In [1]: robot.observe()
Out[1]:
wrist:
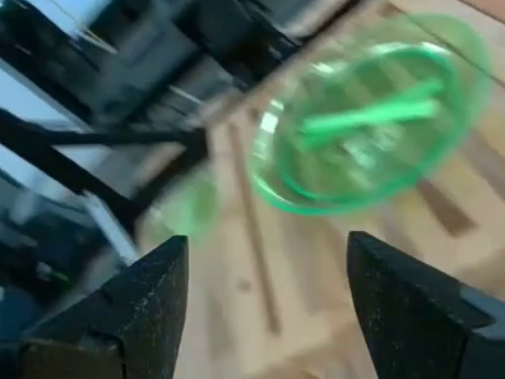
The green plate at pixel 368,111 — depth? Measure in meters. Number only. 0.276
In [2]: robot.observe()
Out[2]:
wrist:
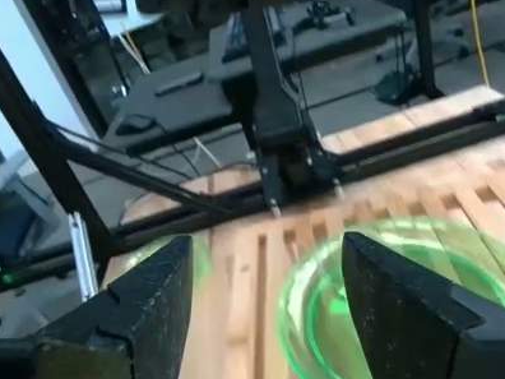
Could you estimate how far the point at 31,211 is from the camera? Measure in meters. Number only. 1.750
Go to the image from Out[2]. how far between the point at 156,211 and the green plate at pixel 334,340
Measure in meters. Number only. 0.589
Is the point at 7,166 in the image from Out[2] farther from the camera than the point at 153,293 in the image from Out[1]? yes
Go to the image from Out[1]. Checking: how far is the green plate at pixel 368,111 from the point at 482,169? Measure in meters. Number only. 0.091
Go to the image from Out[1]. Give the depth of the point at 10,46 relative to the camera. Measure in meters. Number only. 3.220
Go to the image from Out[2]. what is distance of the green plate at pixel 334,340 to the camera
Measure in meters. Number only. 0.271
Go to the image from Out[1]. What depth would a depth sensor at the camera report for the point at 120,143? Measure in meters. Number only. 0.686
